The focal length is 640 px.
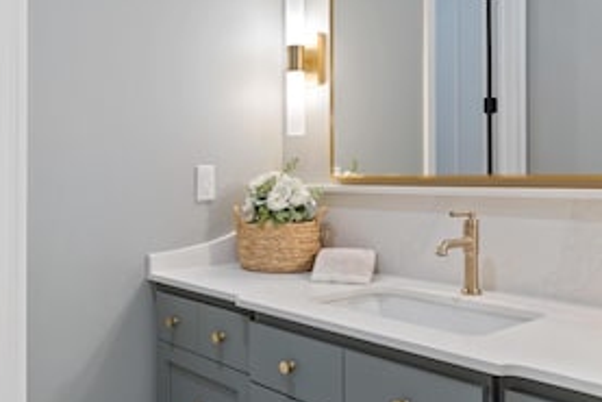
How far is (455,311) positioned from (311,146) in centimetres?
77

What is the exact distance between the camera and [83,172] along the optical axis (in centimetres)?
171

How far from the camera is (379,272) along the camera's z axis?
1966mm

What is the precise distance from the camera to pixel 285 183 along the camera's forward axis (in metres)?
1.95

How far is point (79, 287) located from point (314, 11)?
1170 mm

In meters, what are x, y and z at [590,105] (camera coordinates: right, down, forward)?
(0.64, -0.22, 1.57)

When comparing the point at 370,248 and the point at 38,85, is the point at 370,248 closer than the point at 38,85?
No

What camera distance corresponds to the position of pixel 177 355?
5.85ft

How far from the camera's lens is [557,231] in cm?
162

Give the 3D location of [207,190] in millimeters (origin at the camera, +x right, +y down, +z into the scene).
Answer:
(-303, -34, 2002)

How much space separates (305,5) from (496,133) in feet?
2.66

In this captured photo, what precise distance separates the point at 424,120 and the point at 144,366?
1080 millimetres

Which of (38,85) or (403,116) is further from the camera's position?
(403,116)

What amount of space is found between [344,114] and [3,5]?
3.48 ft

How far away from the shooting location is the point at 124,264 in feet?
5.96

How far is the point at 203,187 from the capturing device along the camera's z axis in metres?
1.99

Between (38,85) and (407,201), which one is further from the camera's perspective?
(407,201)

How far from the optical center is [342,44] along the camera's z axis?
6.83 feet

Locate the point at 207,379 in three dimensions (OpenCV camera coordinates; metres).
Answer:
(-0.25, 0.47, 1.67)

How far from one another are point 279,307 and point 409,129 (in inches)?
28.7

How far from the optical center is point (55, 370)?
1.67m
